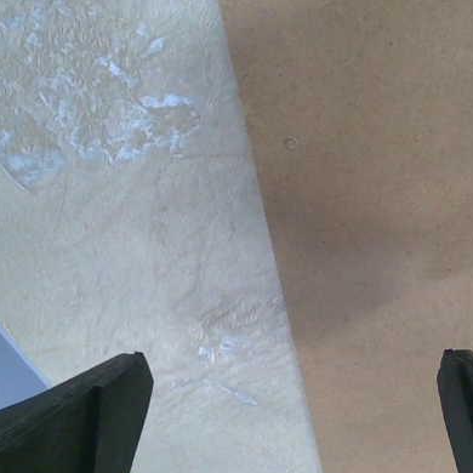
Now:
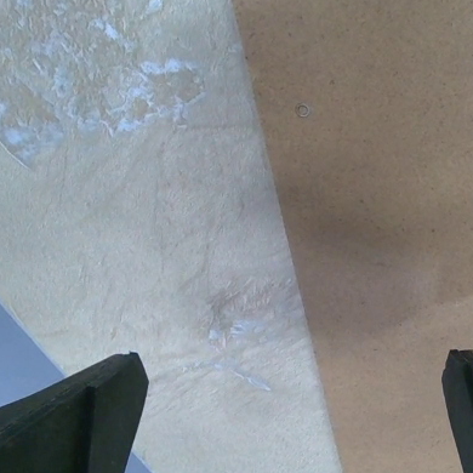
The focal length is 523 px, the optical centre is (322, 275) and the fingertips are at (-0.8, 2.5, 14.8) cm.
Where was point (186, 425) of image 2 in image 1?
[174, 439]
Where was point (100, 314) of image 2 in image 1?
[93, 332]
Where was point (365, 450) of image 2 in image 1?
[347, 461]
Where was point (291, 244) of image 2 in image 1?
[279, 265]
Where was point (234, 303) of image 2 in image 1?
[224, 321]
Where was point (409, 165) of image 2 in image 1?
[387, 193]
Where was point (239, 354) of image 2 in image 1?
[227, 369]
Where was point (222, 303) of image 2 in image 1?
[212, 321]
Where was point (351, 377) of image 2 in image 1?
[333, 390]
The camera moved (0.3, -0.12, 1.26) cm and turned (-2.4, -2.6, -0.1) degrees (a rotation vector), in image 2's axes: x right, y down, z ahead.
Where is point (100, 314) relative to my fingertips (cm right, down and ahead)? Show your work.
Match in image 1: (93, 332)
Lens distortion: small
Without the rotation = (93, 332) rotated by (2.4, 2.6, 0.1) degrees = (121, 309)
Disparity in x = 121 - 100 = 21 px
Pixels from centre = 121 - 322 = -201 px
Depth = (focal length * move right - pixels from centre * move ahead) / disparity = (523 * 0.3 - (-201) * 1.26) / 21 = (156.9 - (-253.26)) / 21 = 410.16 / 21 = 19.5 cm
Right of the camera = (x - centre x) * depth / focal length = (100 - 322) * 19.5 / 523 = -8.3 cm
Down from the camera = (y - centre y) * depth / focal length = (314 - 275) * 19.5 / 523 = 1.5 cm
From the fingertips = (right, down, depth) - fingertips = (-8.3, 1.5, 19.5) - (-0.8, 2.5, 14.8) = (-7.5, -1.0, 4.7) cm
Would closing now pinch that exact spot? no
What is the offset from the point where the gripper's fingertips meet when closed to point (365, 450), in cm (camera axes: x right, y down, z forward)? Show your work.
Match in image 1: (347, 461)
Lens distortion: small
Without the rotation = (347, 461) rotated by (2.4, 2.6, 0.1) degrees = (370, 437)
Disparity in y = 437 - 450 = -13 px
Pixels from centre = 437 - 275 = 162 px
Depth = (focal length * move down - pixels from centre * move ahead) / disparity = (523 * (-0.12) - 162 * 1.26) / (-13) = (-62.76 - 204.12) / (-13) = -266.88 / (-13) = 20.5 cm
Right of the camera = (x - centre x) * depth / focal length = (365 - 322) * 20.5 / 523 = 1.7 cm
Down from the camera = (y - centre y) * depth / focal length = (450 - 275) * 20.5 / 523 = 6.9 cm
From the fingertips = (right, down, depth) - fingertips = (1.7, 6.9, 20.5) - (-0.8, 2.5, 14.8) = (2.5, 4.4, 5.7) cm
Would closing now pinch that exact spot? no
